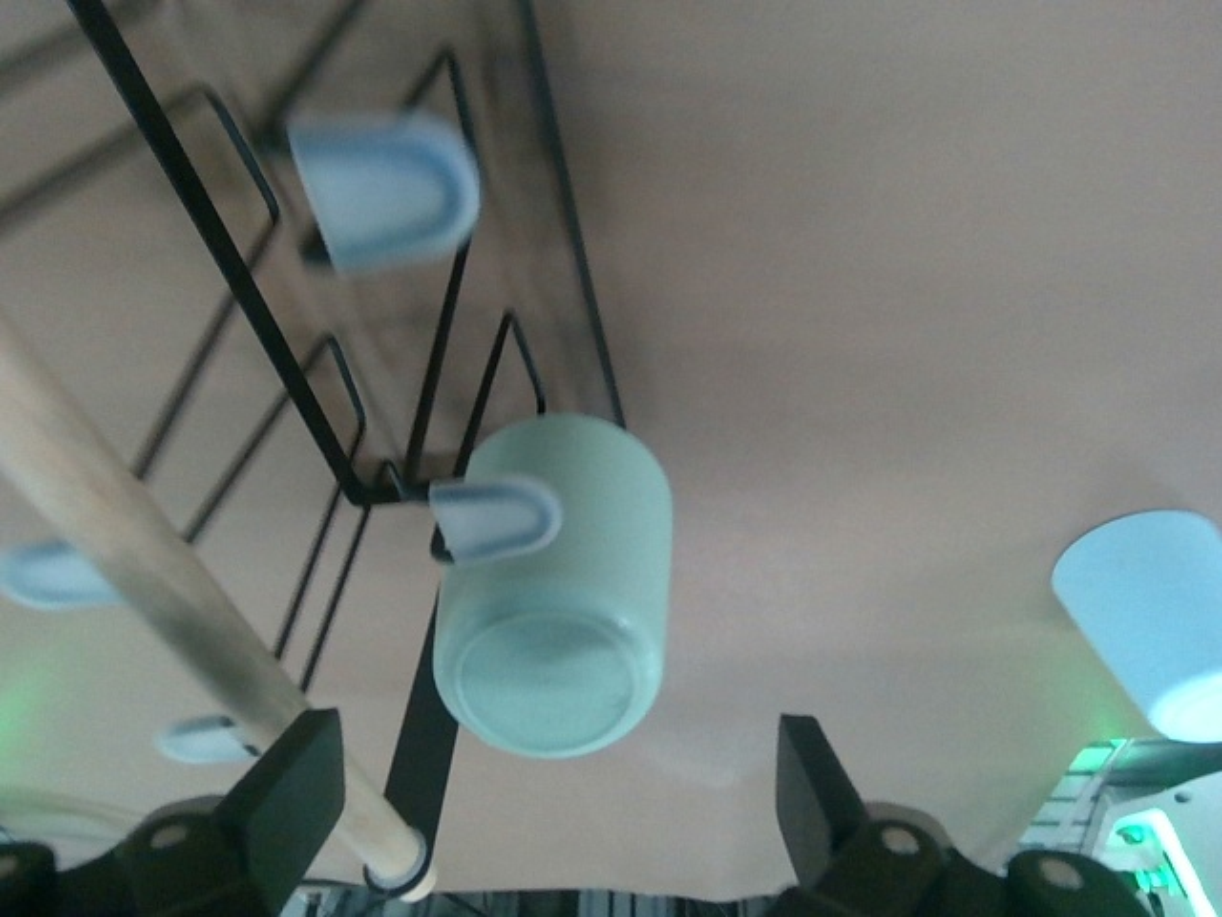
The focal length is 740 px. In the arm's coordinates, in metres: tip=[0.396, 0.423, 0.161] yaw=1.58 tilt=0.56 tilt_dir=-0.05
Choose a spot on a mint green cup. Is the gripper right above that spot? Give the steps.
Mint green cup: at (558, 598)
Spot straight below the gripper: (579, 576)
Gap right in the picture ≈ -0.006 m
Gap up in the picture ≈ -0.001 m
Picture right, in the arm's axes = (cos(yaw), sin(yaw)) = (cos(1.58), sin(1.58)) = (-0.009, 1.000)
Picture up, in the arm's axes = (-sin(yaw), cos(yaw)) = (-1.000, -0.009)
Move = gap right × picture right + gap up × picture up = -0.006 × (-0.009, 1.000) + (-0.001) × (-1.000, -0.009) = (0.001, -0.006) m
Goal = tip + move = (0.396, 0.423) + (0.001, -0.006) = (0.397, 0.417) m
Length of the move = √(0.001² + (-0.006)²) = 0.006 m
Lined up (within 0.02 m)? 0.006 < 0.02, so yes
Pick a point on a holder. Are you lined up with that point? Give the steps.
Holder: at (581, 279)
Spot straight below the gripper: (579, 576)
Gap right in the picture ≈ -0.006 m
Gap up in the picture ≈ 0.029 m
Picture right, in the arm's axes = (cos(yaw), sin(yaw)) = (cos(1.58), sin(1.58)) = (-0.009, 1.000)
Picture up, in the arm's axes = (-sin(yaw), cos(yaw)) = (-1.000, -0.009)
Move = gap right × picture right + gap up × picture up = -0.006 × (-0.009, 1.000) + 0.029 × (-1.000, -0.009) = (-0.029, -0.006) m
Goal = tip + move = (0.396, 0.423) + (-0.029, -0.006) = (0.367, 0.417) m
Length of the move = √((-0.029)² + (-0.006)²) = 0.030 m
Lined up (within 0.02 m)? 0.030 ≥ 0.02, so no
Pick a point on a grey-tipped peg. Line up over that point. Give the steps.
Grey-tipped peg: at (493, 518)
Spot straight below the gripper: (579, 576)
Gap right in the picture ≈ -0.016 m
Gap up in the picture ≈ 0.043 m
Picture right, in the arm's axes = (cos(yaw), sin(yaw)) = (cos(1.58), sin(1.58)) = (-0.009, 1.000)
Picture up, in the arm's axes = (-sin(yaw), cos(yaw)) = (-1.000, -0.009)
Move = gap right × picture right + gap up × picture up = -0.016 × (-0.009, 1.000) + 0.043 × (-1.000, -0.009) = (-0.043, -0.016) m
Goal = tip + move = (0.396, 0.423) + (-0.043, -0.016) = (0.353, 0.407) m
Length of the move = √((-0.043)² + (-0.016)²) = 0.046 m
Lined up to begin with (within 0.02 m)? 0.046 ≥ 0.02, so no
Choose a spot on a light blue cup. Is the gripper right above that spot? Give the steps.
Light blue cup: at (1150, 619)
Spot straight below the gripper: (579, 576)
Gap right in the picture ≈ 0.241 m
Gap up in the picture ≈ -0.107 m
Picture right, in the arm's axes = (cos(yaw), sin(yaw)) = (cos(1.58), sin(1.58)) = (-0.009, 1.000)
Picture up, in the arm's axes = (-sin(yaw), cos(yaw)) = (-1.000, -0.009)
Move = gap right × picture right + gap up × picture up = 0.241 × (-0.009, 1.000) + (-0.107) × (-1.000, -0.009) = (0.105, 0.242) m
Goal = tip + move = (0.396, 0.423) + (0.105, 0.242) = (0.501, 0.665) m
Length of the move = √(0.105² + 0.242²) = 0.264 m
Lined up (within 0.02 m)? 0.264 ≥ 0.02, so no
